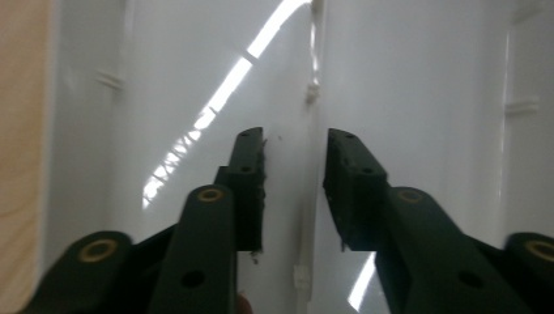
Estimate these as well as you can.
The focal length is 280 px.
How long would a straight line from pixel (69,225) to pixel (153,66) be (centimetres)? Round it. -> I get 7 centimeters.
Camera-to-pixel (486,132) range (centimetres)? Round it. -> I'd say 12 centimeters.
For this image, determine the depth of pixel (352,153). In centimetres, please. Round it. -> Depth: 8 centimeters.
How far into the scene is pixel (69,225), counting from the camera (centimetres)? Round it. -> 10 centimeters from the camera.
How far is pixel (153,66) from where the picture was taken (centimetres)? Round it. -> Around 12 centimeters.
